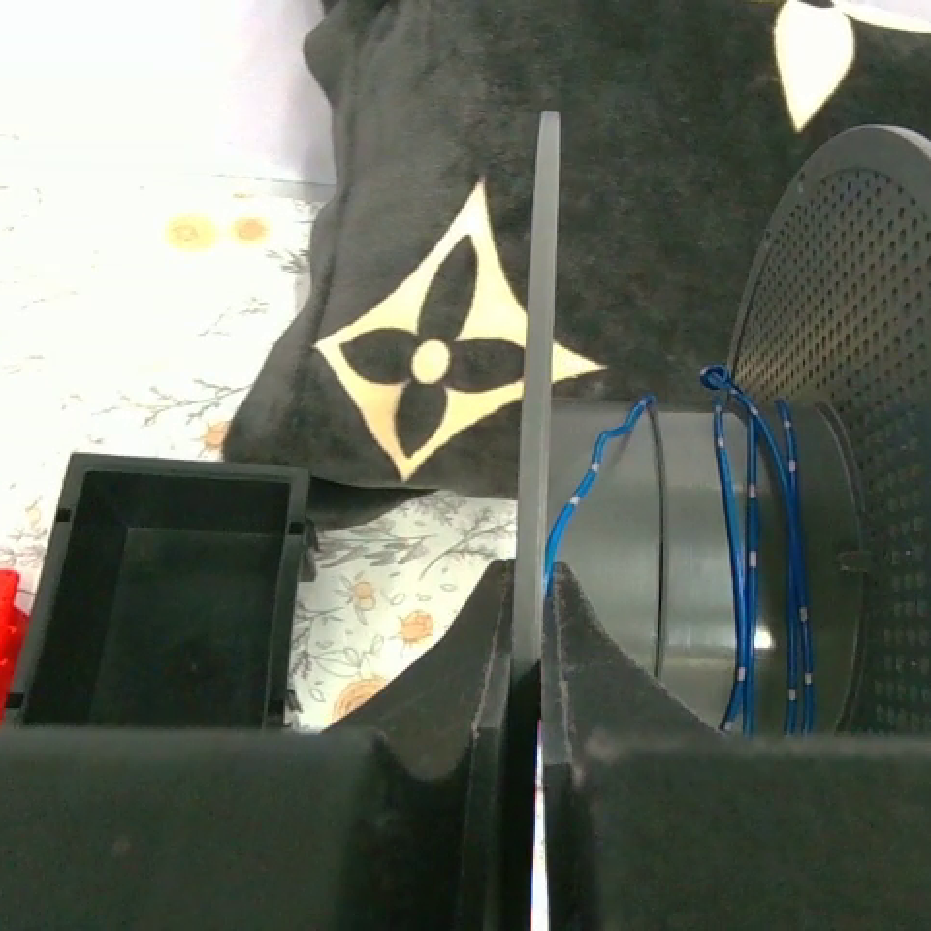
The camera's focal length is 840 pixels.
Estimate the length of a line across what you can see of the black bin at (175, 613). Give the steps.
True span: about 11.7 cm
Edges: (38, 587), (294, 606)
Apparent span = sqrt((294 - 38)^2 + (606 - 587)^2) = 257 px
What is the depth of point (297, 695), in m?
0.462
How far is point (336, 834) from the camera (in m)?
0.032
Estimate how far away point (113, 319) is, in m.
0.540
